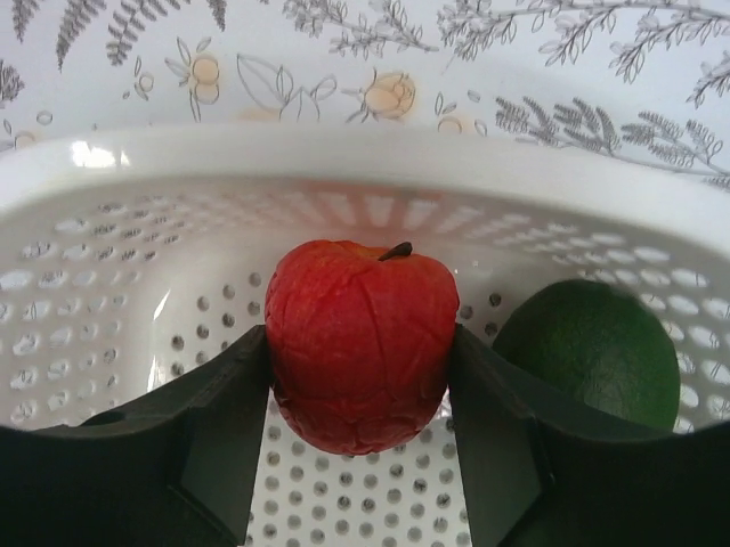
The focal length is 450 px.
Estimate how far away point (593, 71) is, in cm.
16.6
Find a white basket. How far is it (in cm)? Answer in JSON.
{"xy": [145, 238], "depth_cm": 14.9}
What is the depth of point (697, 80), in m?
0.164
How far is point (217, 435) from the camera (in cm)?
8.6
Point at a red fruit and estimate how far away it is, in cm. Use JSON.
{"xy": [361, 325], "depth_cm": 11.7}
